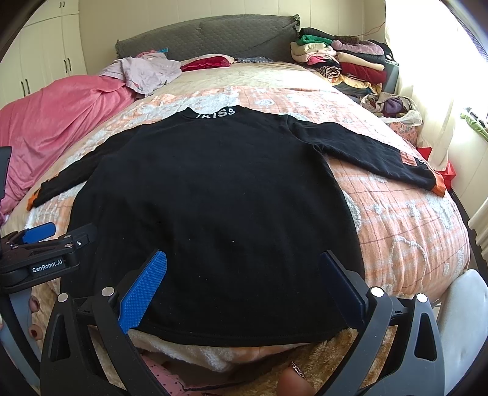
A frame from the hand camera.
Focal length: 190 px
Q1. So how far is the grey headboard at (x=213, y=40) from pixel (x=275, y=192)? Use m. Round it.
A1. That's roughly 2.10 meters.

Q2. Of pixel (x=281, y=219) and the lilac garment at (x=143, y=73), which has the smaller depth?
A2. Pixel (x=281, y=219).

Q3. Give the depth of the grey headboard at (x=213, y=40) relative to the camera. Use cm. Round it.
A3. Maybe 143 centimeters.

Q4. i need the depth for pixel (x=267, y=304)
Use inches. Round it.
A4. Estimated at 6 inches.

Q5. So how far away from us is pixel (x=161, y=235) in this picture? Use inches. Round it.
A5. Roughly 8 inches.

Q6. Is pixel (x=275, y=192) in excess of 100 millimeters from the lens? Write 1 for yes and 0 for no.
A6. 1

